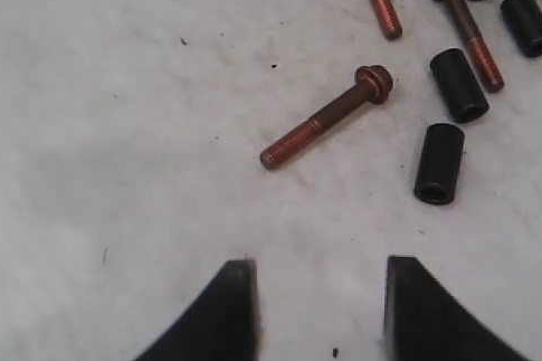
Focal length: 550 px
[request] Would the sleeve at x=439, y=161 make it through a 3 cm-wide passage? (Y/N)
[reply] Y
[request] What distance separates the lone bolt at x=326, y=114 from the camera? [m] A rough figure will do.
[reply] about 0.26 m
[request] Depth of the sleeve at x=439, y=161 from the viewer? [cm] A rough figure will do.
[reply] about 25 cm
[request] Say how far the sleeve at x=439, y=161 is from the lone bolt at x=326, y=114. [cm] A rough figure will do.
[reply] about 6 cm
